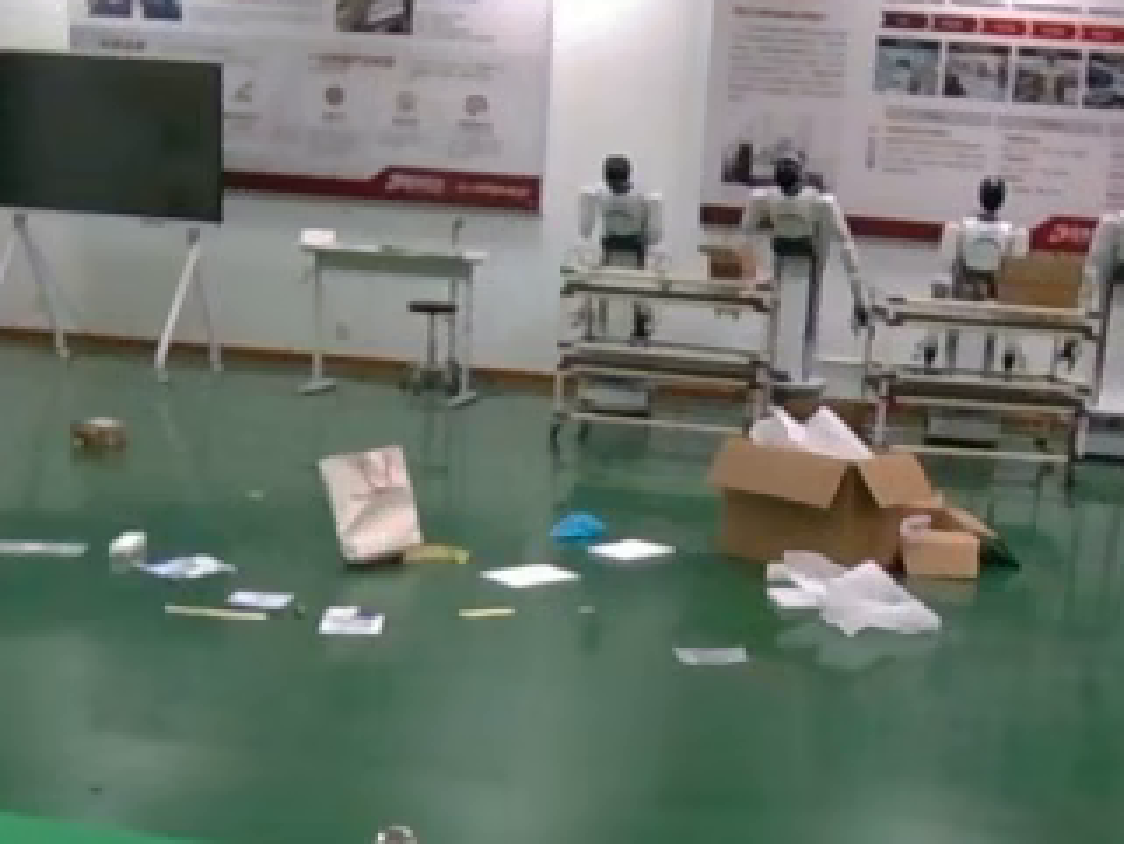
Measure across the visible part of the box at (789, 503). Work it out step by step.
Physical size ≈ 57.2 cm
Opposite edges: (723, 498), (905, 514)
Size in pixels = √((905 − 723)² + (514 − 498)²) = 183 px
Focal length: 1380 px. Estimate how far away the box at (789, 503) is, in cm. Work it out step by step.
Depth = focal length × physical size / size in pixels = 1380 × 57.2 / 183 = 431.3 cm
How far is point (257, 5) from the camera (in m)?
6.391
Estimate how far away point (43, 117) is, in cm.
617.5
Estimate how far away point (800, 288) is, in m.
6.349
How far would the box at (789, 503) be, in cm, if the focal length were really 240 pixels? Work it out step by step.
Depth = focal length × physical size / size in pixels = 240 × 57.2 / 183 = 75.0 cm
